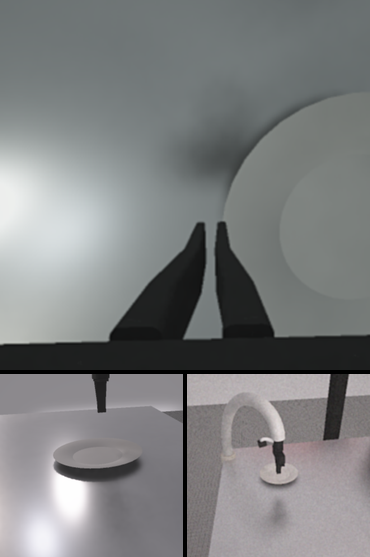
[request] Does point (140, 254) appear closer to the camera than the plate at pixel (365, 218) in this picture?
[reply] no
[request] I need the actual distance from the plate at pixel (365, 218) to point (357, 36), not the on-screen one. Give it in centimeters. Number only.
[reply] 12.9
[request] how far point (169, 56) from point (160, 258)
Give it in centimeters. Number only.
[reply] 14.7
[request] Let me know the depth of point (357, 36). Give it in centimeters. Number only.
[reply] 18.8
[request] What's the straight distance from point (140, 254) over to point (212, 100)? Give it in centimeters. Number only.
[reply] 12.7
